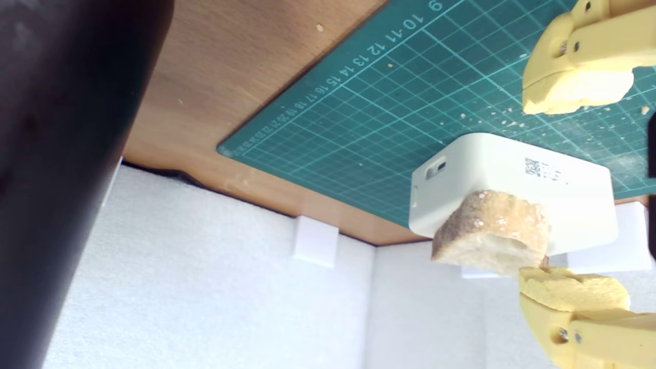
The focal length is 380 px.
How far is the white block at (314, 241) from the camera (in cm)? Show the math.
True size ≈ 6.8 cm
Opposite edges: (311, 262), (318, 221)
Apparent size = √((318 − 311)² + (262 − 221)²) = 42 px
Depth = focal length × true size / apparent size = 380 × 6.8 / 42 = 61.5 cm
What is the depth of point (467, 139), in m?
0.312
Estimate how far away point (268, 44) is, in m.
0.262
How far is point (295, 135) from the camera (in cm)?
36.4
